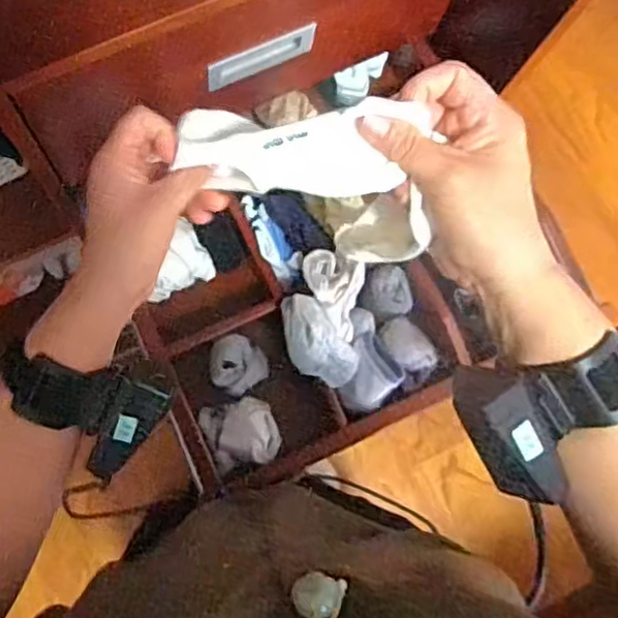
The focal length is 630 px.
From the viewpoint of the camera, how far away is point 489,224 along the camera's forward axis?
13.10 inches

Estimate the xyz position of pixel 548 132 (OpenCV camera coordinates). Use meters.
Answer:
(0.518, -0.404, 1.508)

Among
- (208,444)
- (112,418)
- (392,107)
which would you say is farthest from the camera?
(208,444)

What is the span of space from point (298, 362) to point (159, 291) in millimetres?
160

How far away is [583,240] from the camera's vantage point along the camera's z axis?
151.0 cm

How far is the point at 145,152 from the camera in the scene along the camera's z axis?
0.365 m

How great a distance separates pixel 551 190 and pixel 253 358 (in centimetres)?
111.0

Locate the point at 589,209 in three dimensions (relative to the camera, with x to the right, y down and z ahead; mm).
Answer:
(584, -232, 1511)

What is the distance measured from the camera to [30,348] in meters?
0.348

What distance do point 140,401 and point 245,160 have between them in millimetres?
157

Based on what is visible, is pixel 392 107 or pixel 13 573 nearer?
pixel 392 107

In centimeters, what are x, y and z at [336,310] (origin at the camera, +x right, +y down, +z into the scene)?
(2.0, -0.2, 62.8)

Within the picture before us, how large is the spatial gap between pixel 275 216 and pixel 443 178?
0.331 meters

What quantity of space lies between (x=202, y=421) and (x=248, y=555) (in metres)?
0.282

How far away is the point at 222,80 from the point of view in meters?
0.565

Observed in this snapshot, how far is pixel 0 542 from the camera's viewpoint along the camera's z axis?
1.202 feet

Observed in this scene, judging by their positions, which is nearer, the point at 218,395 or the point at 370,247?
the point at 370,247

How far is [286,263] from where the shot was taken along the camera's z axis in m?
0.639

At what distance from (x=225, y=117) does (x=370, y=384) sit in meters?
0.332

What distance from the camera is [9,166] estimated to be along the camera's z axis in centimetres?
70.5

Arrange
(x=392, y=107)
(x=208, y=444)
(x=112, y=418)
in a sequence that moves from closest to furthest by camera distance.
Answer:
(x=392, y=107) → (x=112, y=418) → (x=208, y=444)

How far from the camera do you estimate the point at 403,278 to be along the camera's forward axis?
667mm

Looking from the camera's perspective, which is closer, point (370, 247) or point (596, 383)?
point (596, 383)
